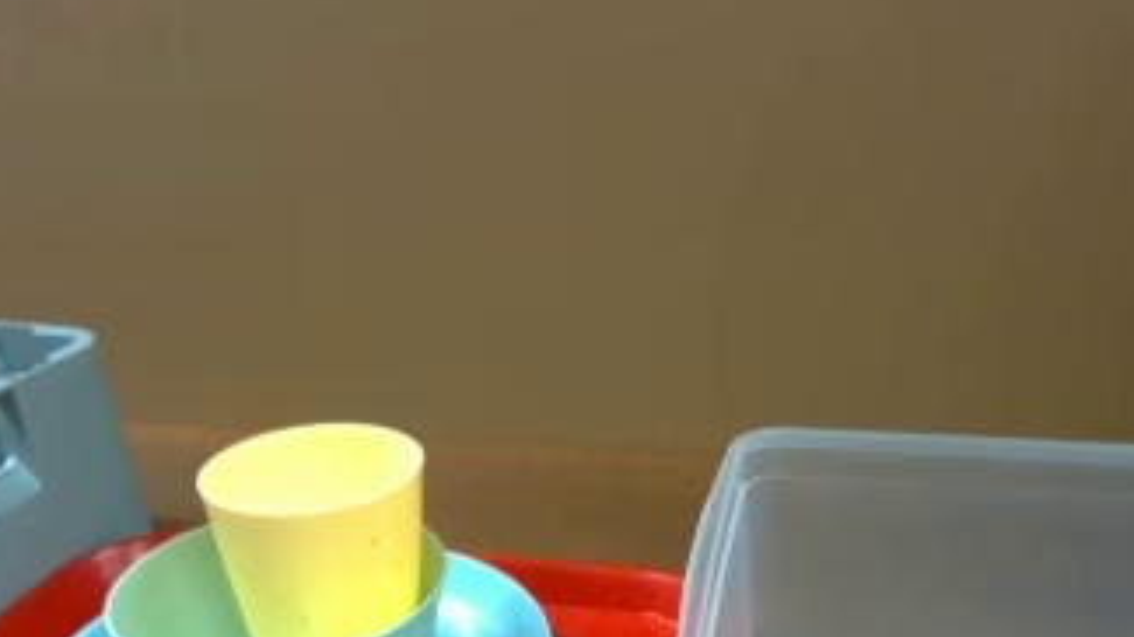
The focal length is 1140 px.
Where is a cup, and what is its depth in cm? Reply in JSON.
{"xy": [313, 491], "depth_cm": 39.0}
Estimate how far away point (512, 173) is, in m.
0.590
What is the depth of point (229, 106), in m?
0.601
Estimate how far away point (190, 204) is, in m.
0.631
